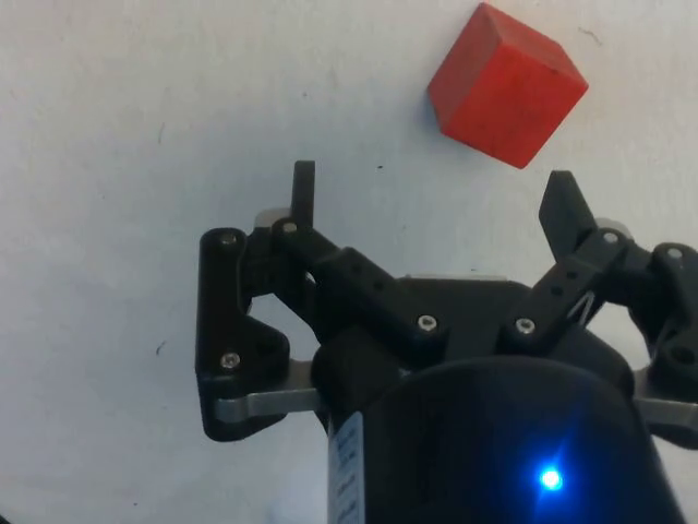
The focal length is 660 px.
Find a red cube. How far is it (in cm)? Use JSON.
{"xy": [505, 86], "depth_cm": 29.5}
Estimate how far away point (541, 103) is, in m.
0.30
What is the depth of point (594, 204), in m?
0.41
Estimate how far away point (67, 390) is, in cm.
49.6
